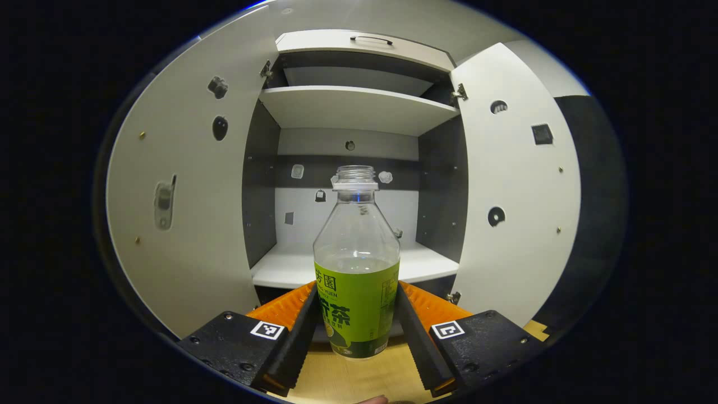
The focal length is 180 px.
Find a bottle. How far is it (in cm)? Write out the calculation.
Location: (357, 242)
Edge pixels: (314, 262), (399, 262)
Size in pixels = 399 - 314 = 85 px
Actual size ~ 5.3 cm
Distance = focal length * actual size / size in pixels = 180 * 5.3 / 85 = 11.2 cm
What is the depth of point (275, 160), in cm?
50.5
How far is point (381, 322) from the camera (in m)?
0.106
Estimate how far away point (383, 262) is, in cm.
10.2
